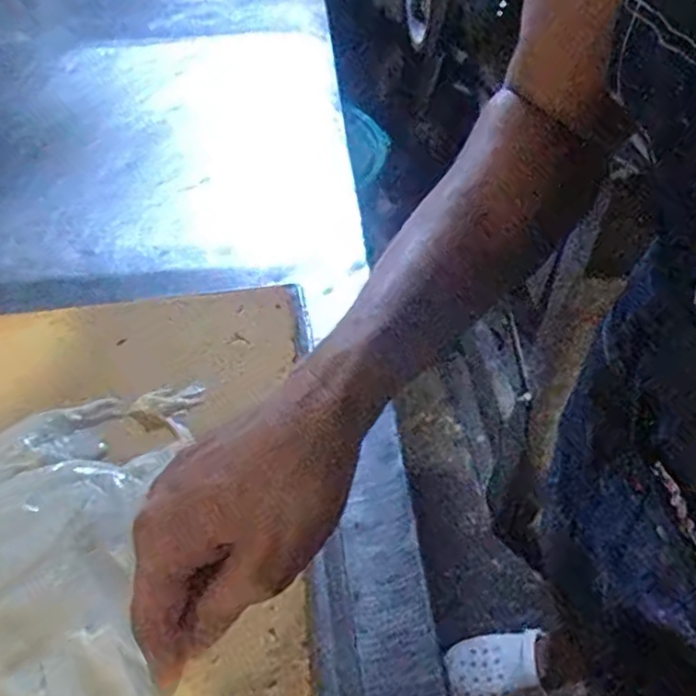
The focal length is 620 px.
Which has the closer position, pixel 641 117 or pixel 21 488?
pixel 641 117

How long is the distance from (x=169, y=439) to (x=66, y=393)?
9.5cm

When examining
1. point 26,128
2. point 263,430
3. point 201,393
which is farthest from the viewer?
point 26,128

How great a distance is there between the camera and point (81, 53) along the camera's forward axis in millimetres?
876

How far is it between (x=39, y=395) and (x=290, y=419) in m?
0.279

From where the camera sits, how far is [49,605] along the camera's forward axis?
0.343 meters

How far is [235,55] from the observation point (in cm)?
93.2

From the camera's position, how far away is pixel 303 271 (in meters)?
1.153

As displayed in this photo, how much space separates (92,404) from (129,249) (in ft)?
0.702

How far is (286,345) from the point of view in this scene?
0.478 m

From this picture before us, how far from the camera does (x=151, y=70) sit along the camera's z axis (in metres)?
0.862

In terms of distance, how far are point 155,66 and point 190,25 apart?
0.490 feet

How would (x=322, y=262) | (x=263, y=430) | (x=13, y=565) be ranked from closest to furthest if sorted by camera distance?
(x=263, y=430)
(x=13, y=565)
(x=322, y=262)

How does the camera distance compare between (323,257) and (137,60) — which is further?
(323,257)

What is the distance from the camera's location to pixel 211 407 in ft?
1.466

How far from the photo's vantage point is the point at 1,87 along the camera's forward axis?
78.6 centimetres

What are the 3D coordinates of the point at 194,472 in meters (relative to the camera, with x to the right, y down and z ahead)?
(-0.064, 0.051, 0.268)

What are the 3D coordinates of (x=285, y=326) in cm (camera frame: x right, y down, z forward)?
(-4.9, -1.8, 48.9)

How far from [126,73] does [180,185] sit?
192 millimetres

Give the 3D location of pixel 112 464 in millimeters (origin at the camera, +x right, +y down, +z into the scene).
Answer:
(-148, 72, 409)

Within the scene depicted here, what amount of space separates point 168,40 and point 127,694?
2.969ft

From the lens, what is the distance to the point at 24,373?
1.532 ft

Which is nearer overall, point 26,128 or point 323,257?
point 26,128
